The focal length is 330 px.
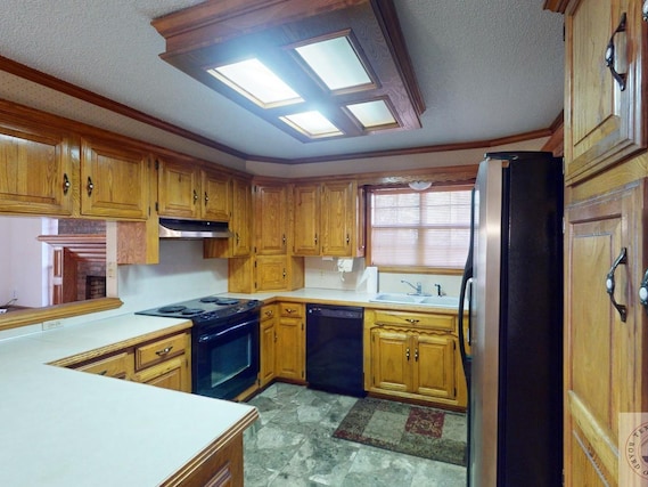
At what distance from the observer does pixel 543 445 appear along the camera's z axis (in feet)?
3.45

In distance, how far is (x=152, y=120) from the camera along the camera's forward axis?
257 cm

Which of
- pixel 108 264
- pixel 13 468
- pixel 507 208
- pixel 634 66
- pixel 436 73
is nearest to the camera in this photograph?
pixel 634 66

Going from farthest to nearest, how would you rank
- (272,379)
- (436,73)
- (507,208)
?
1. (272,379)
2. (436,73)
3. (507,208)

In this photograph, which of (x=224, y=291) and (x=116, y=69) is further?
(x=224, y=291)

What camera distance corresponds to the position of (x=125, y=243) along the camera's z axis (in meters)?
2.54

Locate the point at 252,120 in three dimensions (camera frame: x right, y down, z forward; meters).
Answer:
(-0.55, -0.95, 2.61)

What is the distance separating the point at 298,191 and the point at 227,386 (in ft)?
6.52

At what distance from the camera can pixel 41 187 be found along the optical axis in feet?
6.20

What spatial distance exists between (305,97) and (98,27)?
0.96 meters

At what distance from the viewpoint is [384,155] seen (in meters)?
3.46

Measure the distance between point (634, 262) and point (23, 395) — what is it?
1.81m

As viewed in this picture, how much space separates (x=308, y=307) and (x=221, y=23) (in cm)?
240

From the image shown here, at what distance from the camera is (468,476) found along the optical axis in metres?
1.60

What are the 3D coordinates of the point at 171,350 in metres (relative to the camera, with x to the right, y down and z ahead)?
(-1.02, 0.72, 2.29)

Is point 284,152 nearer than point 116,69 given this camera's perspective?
No

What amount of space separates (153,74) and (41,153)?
741 mm

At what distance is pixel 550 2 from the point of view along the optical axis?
3.22 ft

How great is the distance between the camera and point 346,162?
3.64 m

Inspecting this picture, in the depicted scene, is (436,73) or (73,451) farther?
(436,73)

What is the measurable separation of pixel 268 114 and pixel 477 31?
1.20m

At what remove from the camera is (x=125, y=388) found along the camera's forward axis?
1.25 metres

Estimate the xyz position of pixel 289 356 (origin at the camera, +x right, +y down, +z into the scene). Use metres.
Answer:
(-0.33, 1.11, 3.29)
